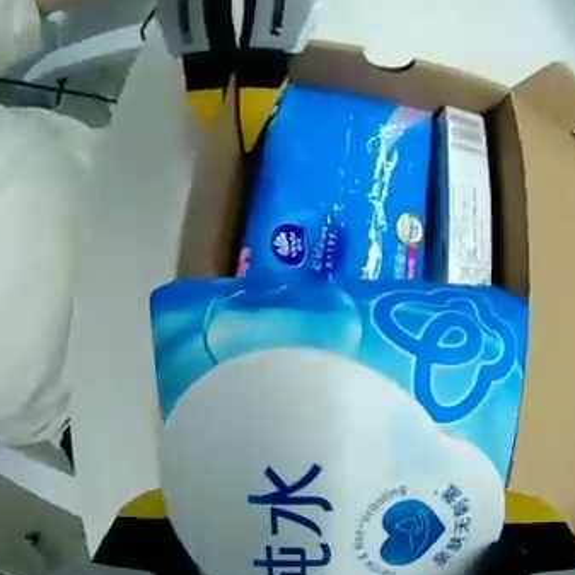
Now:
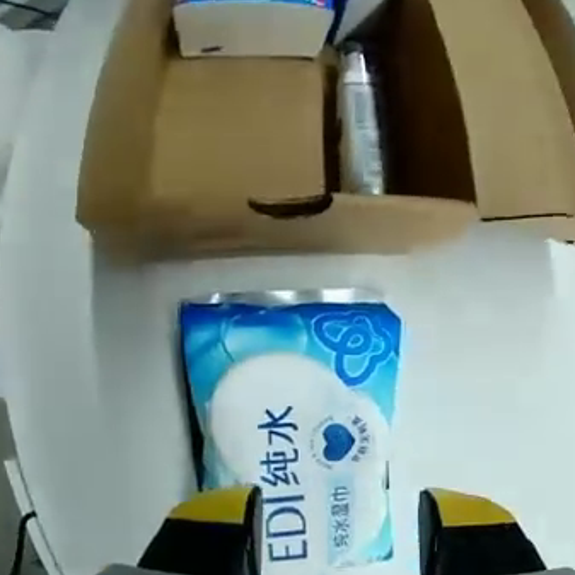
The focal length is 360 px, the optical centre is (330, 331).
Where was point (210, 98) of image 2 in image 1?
hidden
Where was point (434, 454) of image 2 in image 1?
out of view
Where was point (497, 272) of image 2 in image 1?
hidden
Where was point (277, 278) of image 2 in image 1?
hidden
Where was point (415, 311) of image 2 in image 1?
hidden
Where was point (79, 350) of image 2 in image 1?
hidden
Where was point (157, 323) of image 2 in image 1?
hidden
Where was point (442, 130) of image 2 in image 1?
hidden
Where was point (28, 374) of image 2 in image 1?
hidden
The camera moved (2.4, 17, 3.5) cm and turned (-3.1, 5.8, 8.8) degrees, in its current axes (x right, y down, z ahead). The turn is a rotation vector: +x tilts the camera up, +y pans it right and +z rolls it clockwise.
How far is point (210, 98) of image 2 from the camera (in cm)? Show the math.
Match in image 1: hidden, so can't triangulate
Depth by eye ≈ 18.5 cm
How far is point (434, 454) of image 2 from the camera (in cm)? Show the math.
Match in image 1: out of view, so can't triangulate
Depth by eye ≈ 22.3 cm
